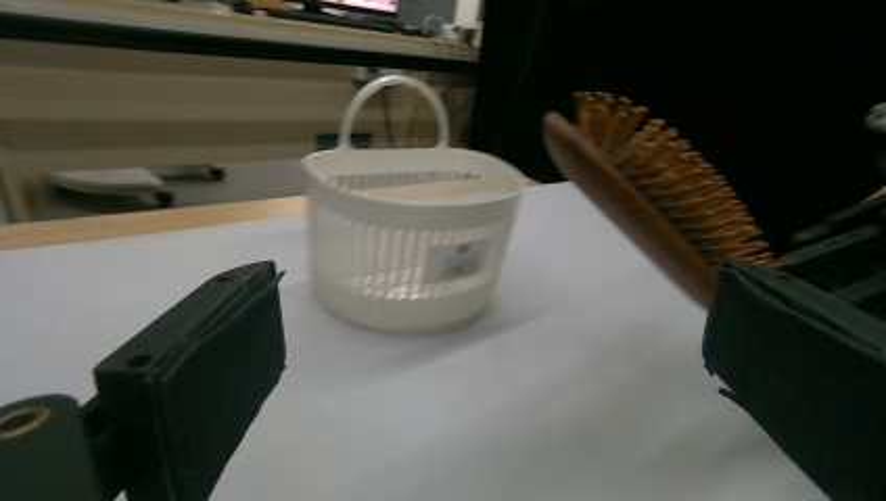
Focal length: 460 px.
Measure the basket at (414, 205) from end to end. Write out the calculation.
Real size ≈ 15.9 cm
Edges: (322, 152), (492, 288)
Size in pixels = √((492 − 322)² + (288 − 152)²) = 218 px
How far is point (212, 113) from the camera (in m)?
1.31
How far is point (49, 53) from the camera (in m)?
1.04
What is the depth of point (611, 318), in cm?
37.9
